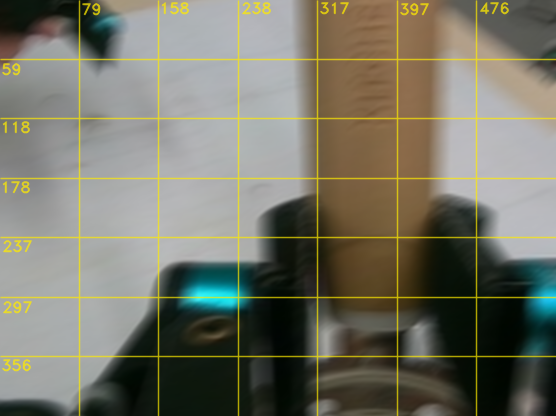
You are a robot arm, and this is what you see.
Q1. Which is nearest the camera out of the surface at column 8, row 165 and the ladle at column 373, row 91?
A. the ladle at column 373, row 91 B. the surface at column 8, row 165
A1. A

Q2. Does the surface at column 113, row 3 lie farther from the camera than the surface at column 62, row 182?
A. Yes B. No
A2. A

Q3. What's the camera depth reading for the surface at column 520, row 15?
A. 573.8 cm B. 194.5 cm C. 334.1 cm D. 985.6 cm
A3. B

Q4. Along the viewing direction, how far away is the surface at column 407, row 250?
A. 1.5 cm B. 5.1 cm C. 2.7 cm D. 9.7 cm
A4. D

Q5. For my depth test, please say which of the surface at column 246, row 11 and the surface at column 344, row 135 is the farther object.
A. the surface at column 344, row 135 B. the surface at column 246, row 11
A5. B

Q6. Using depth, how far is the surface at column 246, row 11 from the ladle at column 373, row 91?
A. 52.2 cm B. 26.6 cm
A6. A

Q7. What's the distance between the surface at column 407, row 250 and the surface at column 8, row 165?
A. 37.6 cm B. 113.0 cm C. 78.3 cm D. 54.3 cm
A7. A

